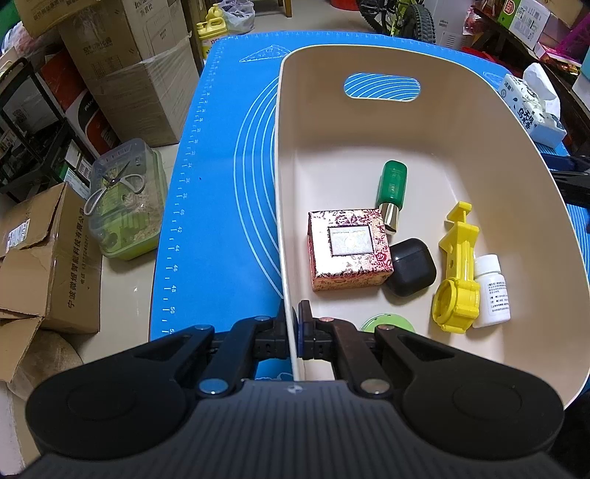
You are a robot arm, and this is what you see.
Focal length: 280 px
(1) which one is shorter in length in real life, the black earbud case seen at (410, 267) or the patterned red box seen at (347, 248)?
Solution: The black earbud case.
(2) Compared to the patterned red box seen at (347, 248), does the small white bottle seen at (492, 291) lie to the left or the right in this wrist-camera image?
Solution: Right.
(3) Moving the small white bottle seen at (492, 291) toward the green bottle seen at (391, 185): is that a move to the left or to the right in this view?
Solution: Left.
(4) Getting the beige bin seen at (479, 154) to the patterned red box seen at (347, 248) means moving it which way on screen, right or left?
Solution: Left.
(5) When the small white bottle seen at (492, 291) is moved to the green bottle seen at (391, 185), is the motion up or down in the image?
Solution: Up.
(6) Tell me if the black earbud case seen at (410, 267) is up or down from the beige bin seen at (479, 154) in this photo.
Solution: Down.
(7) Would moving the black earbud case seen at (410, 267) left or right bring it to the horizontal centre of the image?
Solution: Left.
